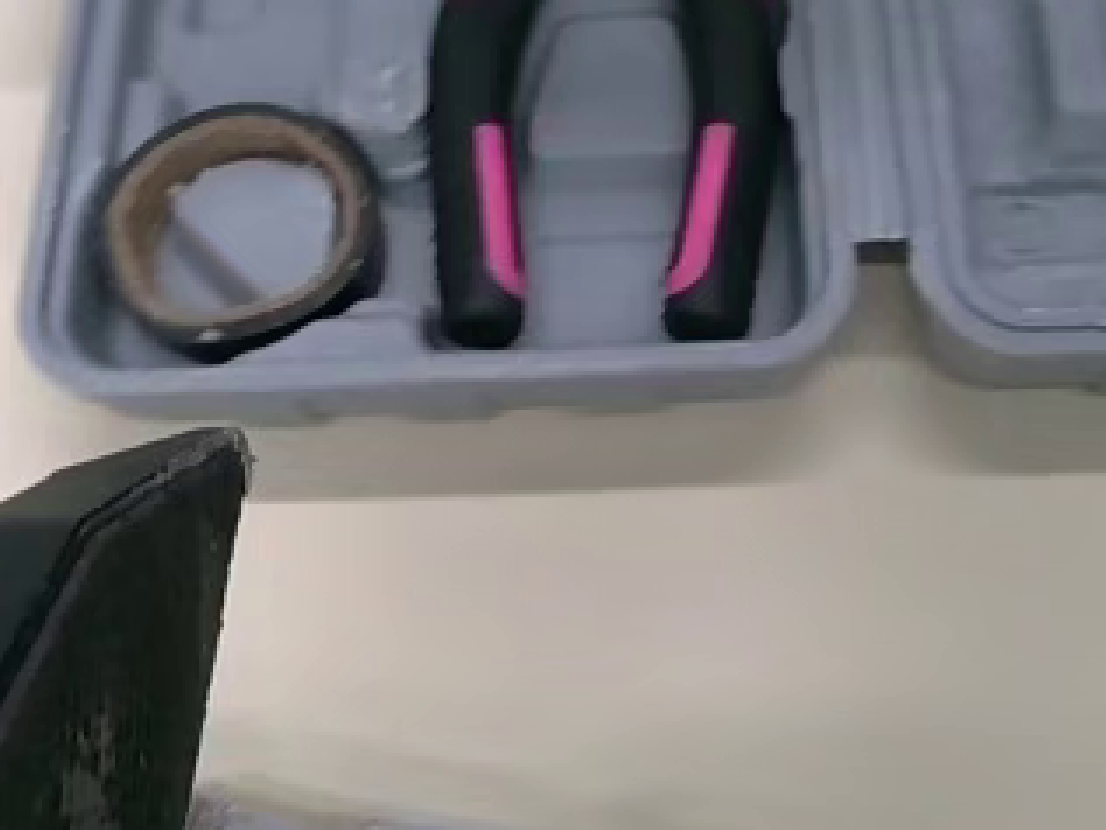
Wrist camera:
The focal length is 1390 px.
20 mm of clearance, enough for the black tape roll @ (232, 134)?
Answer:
no
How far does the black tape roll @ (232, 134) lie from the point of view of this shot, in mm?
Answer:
216 mm
